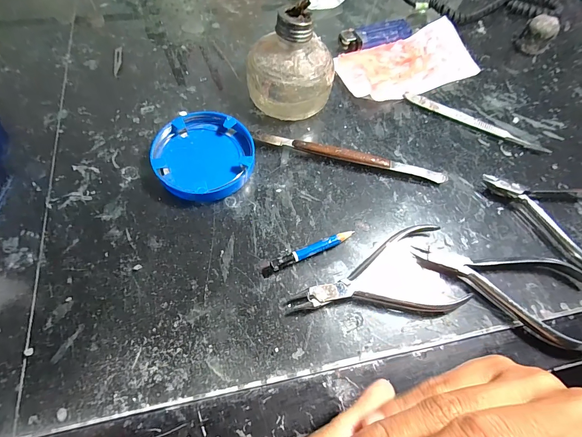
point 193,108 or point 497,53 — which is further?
point 497,53

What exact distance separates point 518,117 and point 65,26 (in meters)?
0.465

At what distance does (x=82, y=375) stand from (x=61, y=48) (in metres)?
0.305

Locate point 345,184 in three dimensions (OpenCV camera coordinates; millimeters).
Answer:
(46, -28, 260)

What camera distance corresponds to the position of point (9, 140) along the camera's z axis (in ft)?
0.842

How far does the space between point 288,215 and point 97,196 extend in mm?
148

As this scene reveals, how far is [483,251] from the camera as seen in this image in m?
0.239

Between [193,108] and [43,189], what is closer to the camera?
[43,189]

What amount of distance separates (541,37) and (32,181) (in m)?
0.501

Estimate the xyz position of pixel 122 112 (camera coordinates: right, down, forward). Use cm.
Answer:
(-14.9, -9.4, 27.7)

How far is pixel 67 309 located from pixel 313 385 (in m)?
0.167

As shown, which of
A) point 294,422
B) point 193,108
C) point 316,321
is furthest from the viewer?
point 193,108

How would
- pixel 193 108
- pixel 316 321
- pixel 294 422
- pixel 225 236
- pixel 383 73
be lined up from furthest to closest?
pixel 383 73
pixel 193 108
pixel 225 236
pixel 316 321
pixel 294 422

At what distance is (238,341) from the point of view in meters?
0.204

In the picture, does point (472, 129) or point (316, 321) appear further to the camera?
point (472, 129)

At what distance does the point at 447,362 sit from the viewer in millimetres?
205

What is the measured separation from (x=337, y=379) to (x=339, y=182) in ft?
0.482

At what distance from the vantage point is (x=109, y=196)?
24.1cm

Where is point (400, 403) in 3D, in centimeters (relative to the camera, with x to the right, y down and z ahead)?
(4.8, 8.1, 13.6)

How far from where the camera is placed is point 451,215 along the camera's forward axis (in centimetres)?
25.2

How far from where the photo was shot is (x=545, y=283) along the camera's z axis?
230 millimetres

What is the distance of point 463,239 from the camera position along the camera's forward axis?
0.792 ft

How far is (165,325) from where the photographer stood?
0.205 meters
